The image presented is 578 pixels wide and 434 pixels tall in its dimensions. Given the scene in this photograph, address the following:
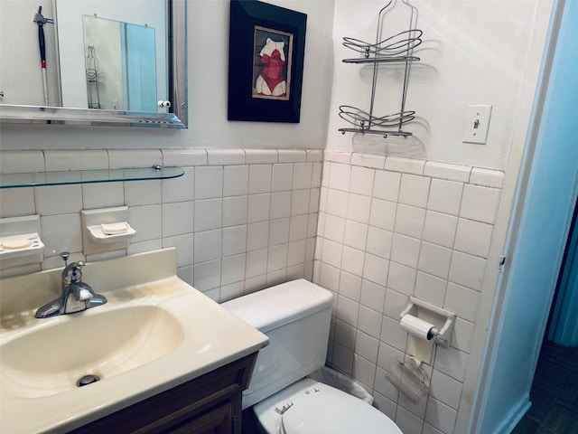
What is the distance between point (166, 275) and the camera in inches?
50.5

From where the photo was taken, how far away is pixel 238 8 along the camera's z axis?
128 centimetres

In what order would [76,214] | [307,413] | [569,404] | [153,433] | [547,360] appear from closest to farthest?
[153,433] < [76,214] < [307,413] < [569,404] < [547,360]

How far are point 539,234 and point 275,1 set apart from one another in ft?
4.21

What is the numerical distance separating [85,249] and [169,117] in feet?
1.45

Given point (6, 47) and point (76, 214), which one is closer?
point (6, 47)

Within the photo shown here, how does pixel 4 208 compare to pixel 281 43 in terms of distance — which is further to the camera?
pixel 281 43

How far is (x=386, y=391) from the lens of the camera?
1603 millimetres

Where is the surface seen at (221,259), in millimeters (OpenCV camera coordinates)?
(-242, 154, 1448)

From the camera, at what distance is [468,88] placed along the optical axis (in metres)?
1.25

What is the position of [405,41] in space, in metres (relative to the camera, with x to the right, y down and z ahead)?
(0.39, -0.59, 1.36)

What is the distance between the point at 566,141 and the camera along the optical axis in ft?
4.90

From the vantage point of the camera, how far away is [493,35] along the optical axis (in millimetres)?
1184

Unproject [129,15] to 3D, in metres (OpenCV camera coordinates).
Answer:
(-0.43, -0.55, 1.10)

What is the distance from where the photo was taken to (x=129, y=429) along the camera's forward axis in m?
0.82

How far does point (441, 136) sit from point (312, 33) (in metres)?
0.63

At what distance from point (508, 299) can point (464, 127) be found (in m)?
0.60

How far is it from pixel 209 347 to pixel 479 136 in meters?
0.99

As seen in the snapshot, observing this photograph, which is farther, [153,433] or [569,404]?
[569,404]

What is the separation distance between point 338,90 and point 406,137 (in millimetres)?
367

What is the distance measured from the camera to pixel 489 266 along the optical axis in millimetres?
1253

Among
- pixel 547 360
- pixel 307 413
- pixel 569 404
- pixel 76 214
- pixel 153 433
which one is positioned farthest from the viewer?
pixel 547 360

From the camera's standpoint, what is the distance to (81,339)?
1043 millimetres
